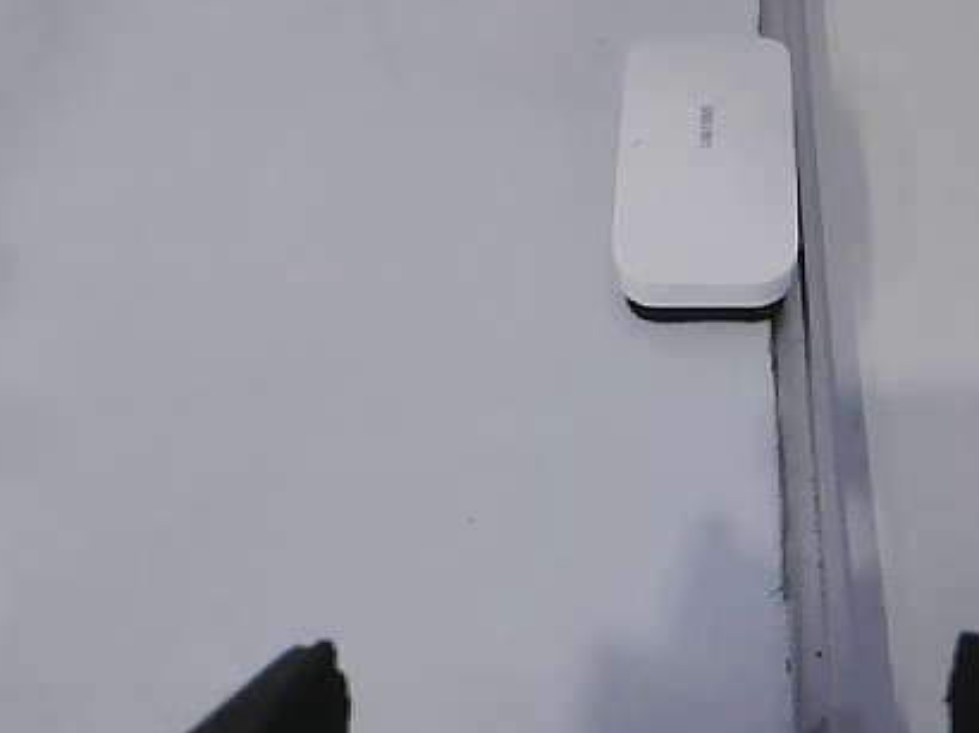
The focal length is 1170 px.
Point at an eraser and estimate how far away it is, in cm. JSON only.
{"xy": [705, 165], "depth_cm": 40.2}
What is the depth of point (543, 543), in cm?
35.1
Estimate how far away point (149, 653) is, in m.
0.333
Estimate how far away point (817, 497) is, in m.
0.357
